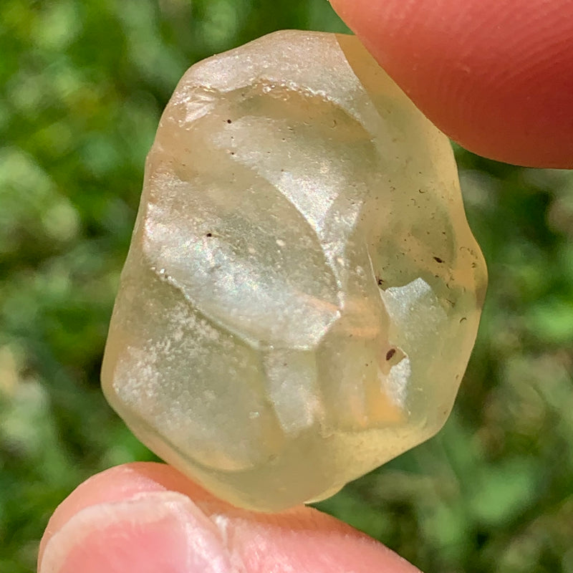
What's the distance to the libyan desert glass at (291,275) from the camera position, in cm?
around 6.7 cm
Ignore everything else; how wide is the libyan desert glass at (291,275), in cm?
around 2.1 cm
